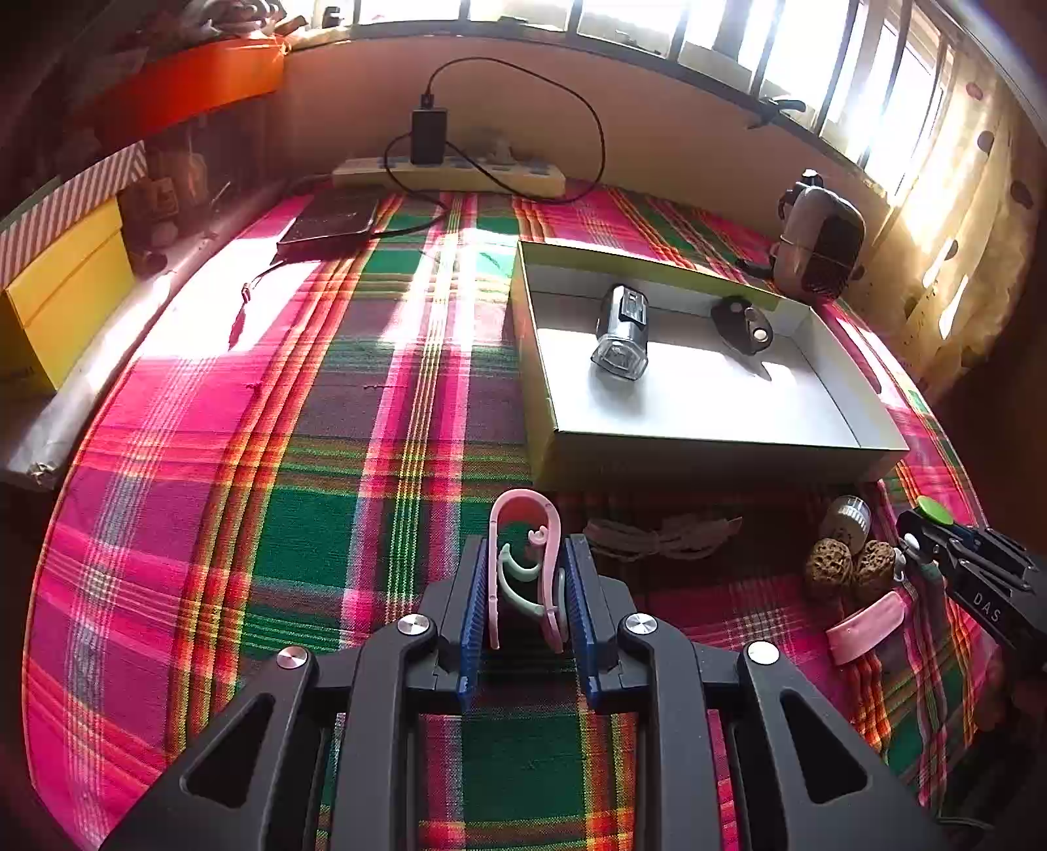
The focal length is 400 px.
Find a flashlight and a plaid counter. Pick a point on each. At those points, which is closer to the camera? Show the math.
Flashlight: pixel (621, 331), depth: about 19.5 cm
Plaid counter: pixel (262, 426), depth: about 15.4 cm
Compare the depths: 15.4 < 19.5
Closer to the camera: plaid counter
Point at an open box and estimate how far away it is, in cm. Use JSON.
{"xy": [844, 387], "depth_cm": 22.6}
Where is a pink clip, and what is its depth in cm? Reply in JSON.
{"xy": [523, 563], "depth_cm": 11.9}
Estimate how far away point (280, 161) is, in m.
0.38
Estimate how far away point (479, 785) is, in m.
0.09
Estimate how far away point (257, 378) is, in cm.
17.0
